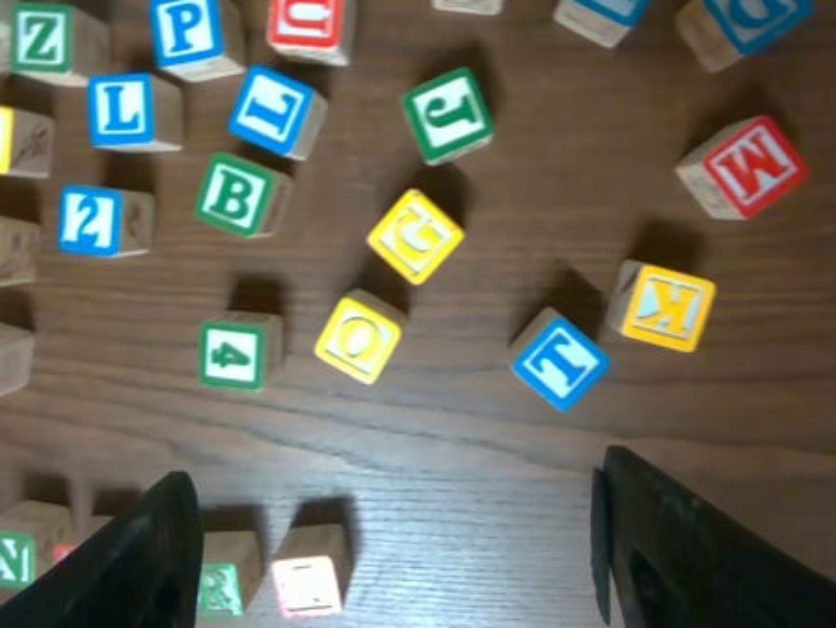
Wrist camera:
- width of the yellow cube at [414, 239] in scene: 3.1 centimeters
